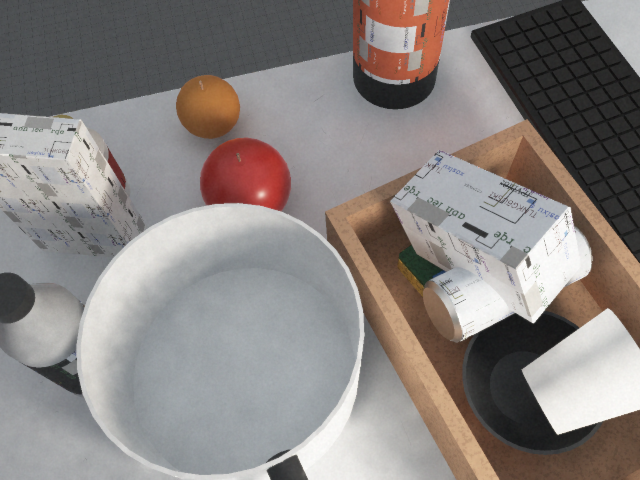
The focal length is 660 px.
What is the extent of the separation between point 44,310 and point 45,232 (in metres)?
0.158

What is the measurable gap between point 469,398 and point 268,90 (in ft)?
1.238

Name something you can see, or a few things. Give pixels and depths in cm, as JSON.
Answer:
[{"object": "bottle", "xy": [36, 325], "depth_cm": 44.4}, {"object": "box", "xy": [46, 180], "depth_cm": 49.6}, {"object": "pot", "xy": [223, 345], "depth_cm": 57.4}, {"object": "keyboard", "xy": [626, 153], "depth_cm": 62.5}]

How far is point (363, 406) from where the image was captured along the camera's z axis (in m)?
0.550

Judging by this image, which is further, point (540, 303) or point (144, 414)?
point (144, 414)

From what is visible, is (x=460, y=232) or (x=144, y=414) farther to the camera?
(x=144, y=414)

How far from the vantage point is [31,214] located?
55.4cm

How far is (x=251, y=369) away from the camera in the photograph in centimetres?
56.4

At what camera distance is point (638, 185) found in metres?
0.612

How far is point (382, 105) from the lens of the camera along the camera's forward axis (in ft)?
2.226

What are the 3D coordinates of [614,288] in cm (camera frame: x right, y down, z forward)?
(24.4, 4.0, 53.9)

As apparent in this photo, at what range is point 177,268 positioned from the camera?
22.23 inches

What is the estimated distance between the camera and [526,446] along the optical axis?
50.1 cm

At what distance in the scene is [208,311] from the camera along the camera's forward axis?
58.9 centimetres

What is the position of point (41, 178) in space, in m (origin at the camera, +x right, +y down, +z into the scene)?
(-0.204, -0.045, 0.494)

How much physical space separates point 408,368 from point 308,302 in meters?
0.121

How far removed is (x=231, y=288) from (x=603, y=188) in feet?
1.172
